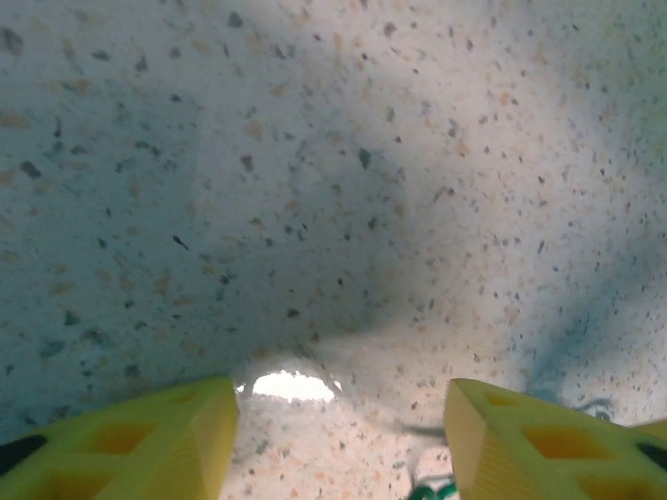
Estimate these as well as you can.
Which would the camera see as farther away: the spot at (244, 355) or the spot at (65, 474)?
The spot at (244, 355)
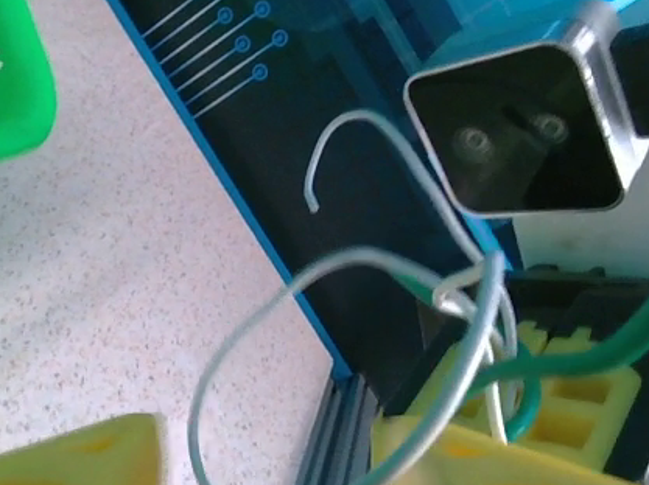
Which would the camera see as farther away: the spot at (84, 394) or the spot at (243, 282)?
The spot at (243, 282)
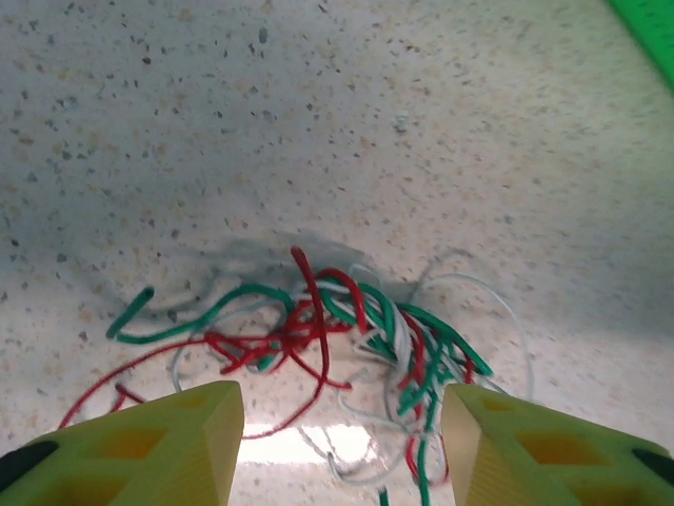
Which would the camera see as farther away: the spot at (502, 218) or the spot at (98, 217)?
The spot at (502, 218)
